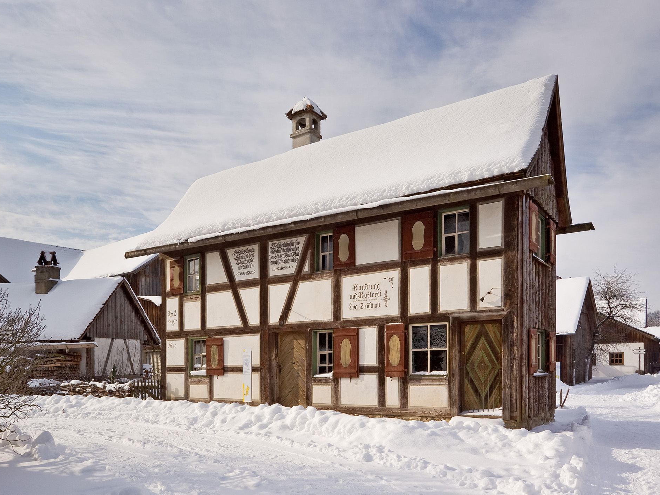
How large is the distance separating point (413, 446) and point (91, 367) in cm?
2045

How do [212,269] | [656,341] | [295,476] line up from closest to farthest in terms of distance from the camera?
1. [295,476]
2. [212,269]
3. [656,341]

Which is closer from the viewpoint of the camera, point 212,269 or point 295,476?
point 295,476

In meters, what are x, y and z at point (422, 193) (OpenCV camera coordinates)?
(1.85, -1.07, 11.83)

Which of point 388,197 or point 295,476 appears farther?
point 388,197

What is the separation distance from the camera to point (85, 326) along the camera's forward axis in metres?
25.2

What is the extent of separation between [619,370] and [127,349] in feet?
95.3

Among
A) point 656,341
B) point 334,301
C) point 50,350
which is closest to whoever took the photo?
point 334,301

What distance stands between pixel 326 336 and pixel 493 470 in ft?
20.3

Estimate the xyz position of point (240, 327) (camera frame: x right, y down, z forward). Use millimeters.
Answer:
(-2298, 2059, 15325)

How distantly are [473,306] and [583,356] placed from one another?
24466 mm

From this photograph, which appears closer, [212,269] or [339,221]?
[339,221]

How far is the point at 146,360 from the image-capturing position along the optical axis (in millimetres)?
30551

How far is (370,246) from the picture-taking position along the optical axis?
42.6 feet

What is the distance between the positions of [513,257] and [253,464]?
5970 millimetres

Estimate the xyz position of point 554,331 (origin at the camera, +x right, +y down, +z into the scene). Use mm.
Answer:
(5303, 1990, 14023)

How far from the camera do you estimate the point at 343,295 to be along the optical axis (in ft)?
43.6

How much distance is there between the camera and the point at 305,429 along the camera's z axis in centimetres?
1113

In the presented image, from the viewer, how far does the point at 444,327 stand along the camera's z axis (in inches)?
467

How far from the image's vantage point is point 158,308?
3534 cm

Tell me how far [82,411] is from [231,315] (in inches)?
173

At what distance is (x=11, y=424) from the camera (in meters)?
10.0

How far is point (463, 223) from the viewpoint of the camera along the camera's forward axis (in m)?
11.8
